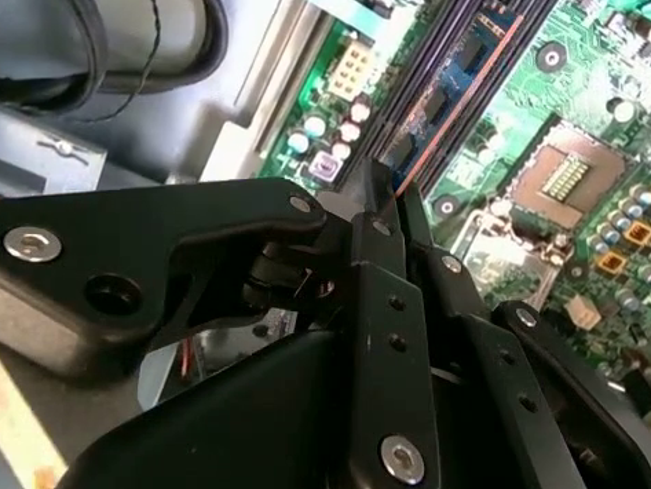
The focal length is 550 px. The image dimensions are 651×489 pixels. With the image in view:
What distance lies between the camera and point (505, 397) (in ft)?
0.262

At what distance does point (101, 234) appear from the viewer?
78mm

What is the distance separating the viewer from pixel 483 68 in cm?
19.6

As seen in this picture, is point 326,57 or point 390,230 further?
point 326,57

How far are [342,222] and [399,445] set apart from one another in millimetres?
64

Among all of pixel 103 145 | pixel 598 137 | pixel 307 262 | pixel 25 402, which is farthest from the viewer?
pixel 103 145

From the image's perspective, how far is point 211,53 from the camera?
0.705ft

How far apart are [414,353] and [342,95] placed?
14.2cm

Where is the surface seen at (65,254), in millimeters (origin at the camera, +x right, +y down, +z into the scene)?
(-33, 1, 72)

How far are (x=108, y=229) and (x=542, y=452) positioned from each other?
6.7 cm

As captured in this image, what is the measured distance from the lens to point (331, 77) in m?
0.203

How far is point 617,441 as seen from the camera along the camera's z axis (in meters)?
0.090

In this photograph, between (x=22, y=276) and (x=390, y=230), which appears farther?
(x=390, y=230)

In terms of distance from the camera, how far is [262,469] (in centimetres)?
6.4

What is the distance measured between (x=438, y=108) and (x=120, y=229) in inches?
6.18

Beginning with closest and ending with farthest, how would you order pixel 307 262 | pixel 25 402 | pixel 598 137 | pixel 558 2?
pixel 25 402, pixel 307 262, pixel 558 2, pixel 598 137

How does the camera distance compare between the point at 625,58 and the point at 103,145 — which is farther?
the point at 103,145

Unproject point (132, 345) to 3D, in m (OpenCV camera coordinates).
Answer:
(-0.023, 0.012, 0.068)

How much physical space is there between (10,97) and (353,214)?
0.494 ft

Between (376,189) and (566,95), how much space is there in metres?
0.119

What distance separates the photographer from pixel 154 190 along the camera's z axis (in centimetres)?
9.2

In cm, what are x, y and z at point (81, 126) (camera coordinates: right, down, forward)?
(-10.5, -5.1, 23.8)

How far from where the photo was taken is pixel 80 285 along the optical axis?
6.9 cm
